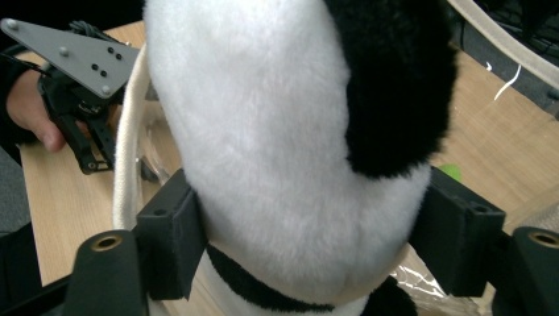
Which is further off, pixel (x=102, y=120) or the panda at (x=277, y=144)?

Pixel (x=102, y=120).

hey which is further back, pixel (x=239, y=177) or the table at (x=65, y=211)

The table at (x=65, y=211).

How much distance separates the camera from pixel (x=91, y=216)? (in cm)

28.6 cm.

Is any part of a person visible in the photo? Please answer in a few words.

Yes, a hand is visible.

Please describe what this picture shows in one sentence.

A black-and-white plush toy is held between the dark jaws of a gripper above a wooden table, with a person's hand near a black and grey mechanical device at the left.

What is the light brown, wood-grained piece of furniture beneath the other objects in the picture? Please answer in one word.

Table

